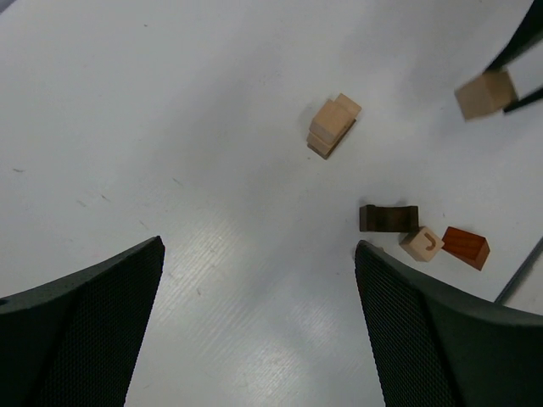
Query: Is the camera more than 200mm away from the spot at (x=434, y=255)? (yes/no)
Result: Yes
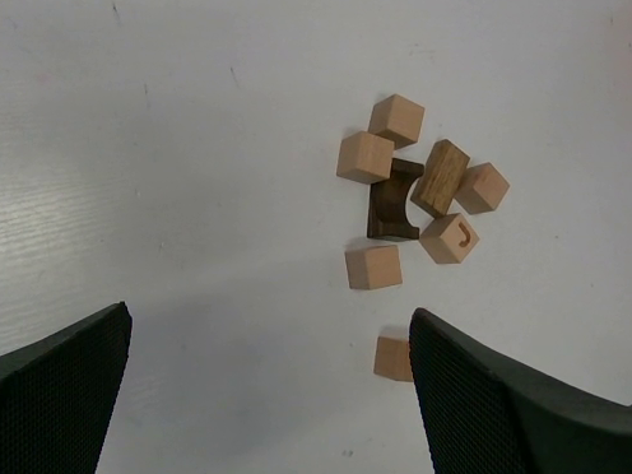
Query: Is the camera more than 820mm away from the spot at (x=450, y=79)? (yes/no)
Result: No
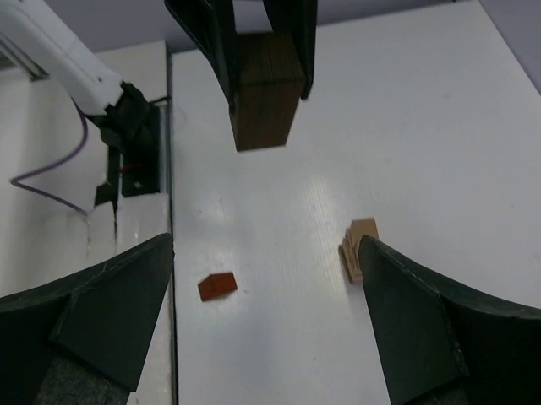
Query: Is the camera more than 600mm away from the spot at (x=353, y=226)? (yes/no)
Result: No
